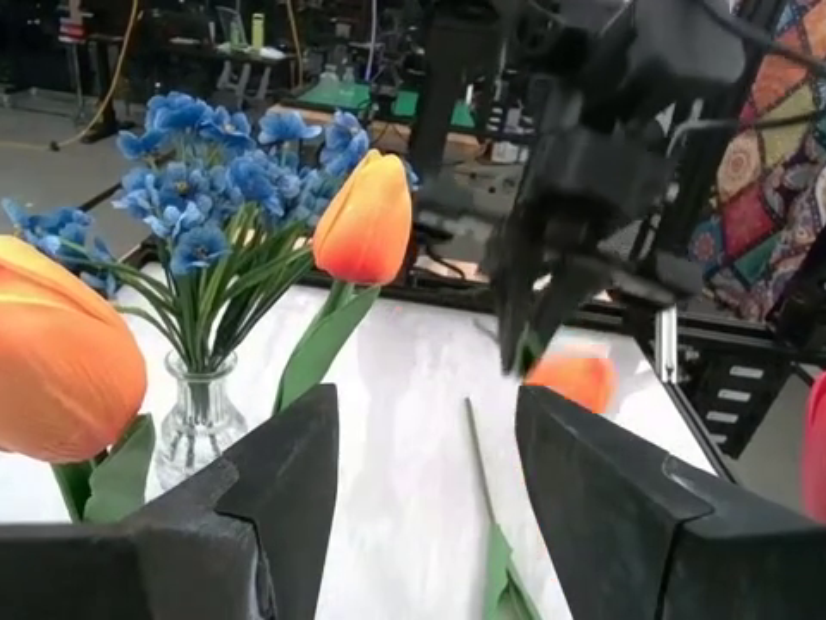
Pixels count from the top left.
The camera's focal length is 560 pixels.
Find the left/right offset of the orange tulip near (18, 355) relative to the tips of the gripper. Roughly is fine. Answer: 0.06 m to the left.
I need the approach-axis distance from the fingertips to the leaf near (117, 481). Roughly is fine. Answer: Around 0.01 m.
Operator question: how far should I jog the arm left/right and up/down to center on the leaf near (117, 481)? Roughly is fine. Answer: 0.07 m to the left, then 0.02 m down.
